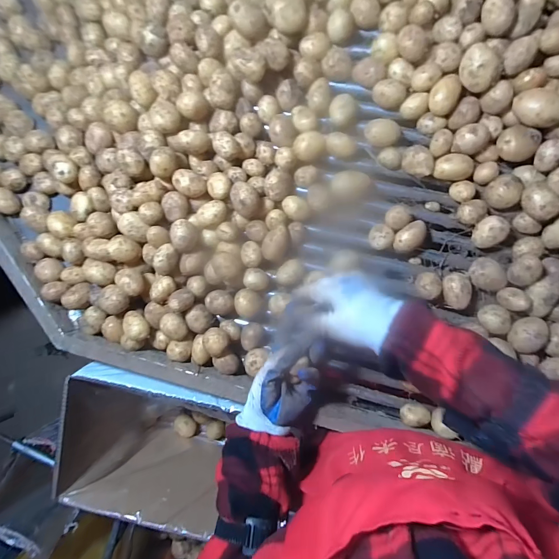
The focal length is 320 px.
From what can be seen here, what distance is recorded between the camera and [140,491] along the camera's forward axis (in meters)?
0.600

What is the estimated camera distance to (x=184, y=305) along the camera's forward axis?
508mm

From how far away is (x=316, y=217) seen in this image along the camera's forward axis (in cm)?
52.8

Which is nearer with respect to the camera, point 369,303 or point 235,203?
point 369,303

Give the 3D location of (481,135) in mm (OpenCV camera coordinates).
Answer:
(288, -206, 460)

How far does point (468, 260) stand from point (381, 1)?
433mm

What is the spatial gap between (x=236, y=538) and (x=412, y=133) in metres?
0.614

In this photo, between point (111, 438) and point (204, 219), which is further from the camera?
point (111, 438)

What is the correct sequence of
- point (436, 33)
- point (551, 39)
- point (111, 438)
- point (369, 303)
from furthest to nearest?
point (111, 438) > point (436, 33) > point (551, 39) > point (369, 303)

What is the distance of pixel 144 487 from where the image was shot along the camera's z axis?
61.4 centimetres

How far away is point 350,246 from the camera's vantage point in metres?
0.527

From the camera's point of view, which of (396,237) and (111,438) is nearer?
(396,237)

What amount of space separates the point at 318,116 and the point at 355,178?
0.403 feet

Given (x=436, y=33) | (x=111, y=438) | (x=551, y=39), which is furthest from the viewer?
(x=111, y=438)

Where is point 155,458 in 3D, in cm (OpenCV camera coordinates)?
(-27.5, 39.6, 71.3)

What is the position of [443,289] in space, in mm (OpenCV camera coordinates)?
(260, 15, 512)

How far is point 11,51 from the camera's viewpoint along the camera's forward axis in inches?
23.59

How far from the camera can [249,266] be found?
529mm

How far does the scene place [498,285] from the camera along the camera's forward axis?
48.4 centimetres

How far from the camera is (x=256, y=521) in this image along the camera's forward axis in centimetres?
38.8

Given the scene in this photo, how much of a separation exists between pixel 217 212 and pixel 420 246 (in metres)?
0.330

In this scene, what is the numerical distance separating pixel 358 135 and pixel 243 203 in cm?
22.5

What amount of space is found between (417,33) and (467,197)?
0.247 m
